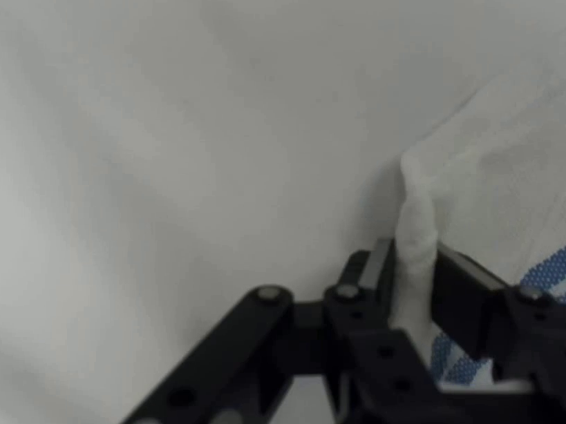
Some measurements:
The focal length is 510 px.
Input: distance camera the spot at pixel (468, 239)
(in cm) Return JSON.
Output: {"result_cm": 16.9}
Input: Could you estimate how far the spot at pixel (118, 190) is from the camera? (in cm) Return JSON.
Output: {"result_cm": 17.2}
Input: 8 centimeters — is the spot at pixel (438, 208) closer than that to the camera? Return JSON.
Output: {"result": false}
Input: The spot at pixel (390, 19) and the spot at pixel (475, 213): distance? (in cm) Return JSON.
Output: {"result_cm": 6.9}
